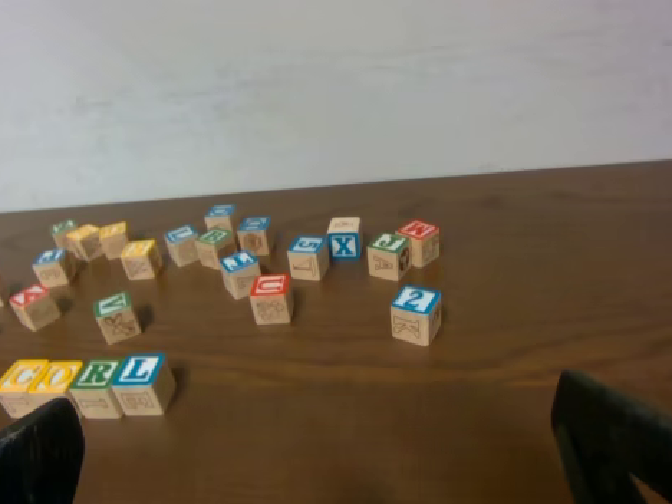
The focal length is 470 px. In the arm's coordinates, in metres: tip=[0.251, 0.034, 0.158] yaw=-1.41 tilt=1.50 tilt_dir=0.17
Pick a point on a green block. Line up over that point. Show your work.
Green block: at (109, 306)
Spot straight below the gripper: below the image
Offset right in the image ≈ -0.183 m
Offset up in the image ≈ 0.258 m
Image right, in the arm's axes = (cos(yaw), sin(yaw)) = (cos(-1.41), sin(-1.41)) = (0.160, -0.987)
Image up, in the arm's axes = (-sin(yaw), cos(yaw)) = (0.987, 0.160)
Move = offset right × image right + offset up × image up = -0.183 × (0.160, -0.987) + 0.258 × (0.987, 0.160) = (0.225, 0.222) m
Goal = tip + move = (0.251, 0.034) + (0.225, 0.222) = (0.476, 0.256) m
Distance to move = √(0.225² + 0.222²) = 0.316 m
Lined up before moving (within 0.02 m)? 0.316 ≥ 0.02, so no
